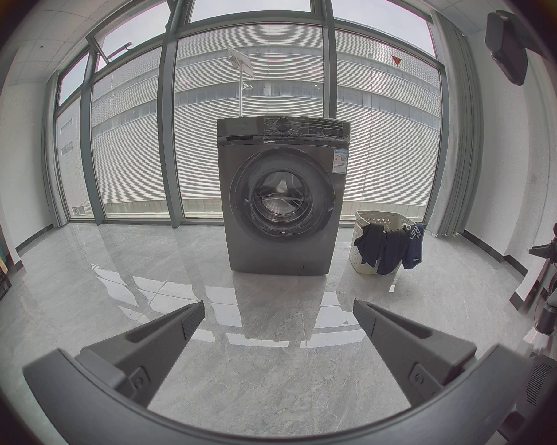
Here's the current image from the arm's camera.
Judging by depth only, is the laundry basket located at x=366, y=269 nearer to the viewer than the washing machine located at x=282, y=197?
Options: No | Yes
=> No
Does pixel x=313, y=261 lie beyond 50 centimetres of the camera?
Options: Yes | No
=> Yes
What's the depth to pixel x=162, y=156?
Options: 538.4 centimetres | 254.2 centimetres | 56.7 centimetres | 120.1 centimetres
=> 120.1 centimetres
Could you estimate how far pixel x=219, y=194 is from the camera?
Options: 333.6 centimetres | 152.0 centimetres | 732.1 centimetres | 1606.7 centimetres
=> 152.0 centimetres
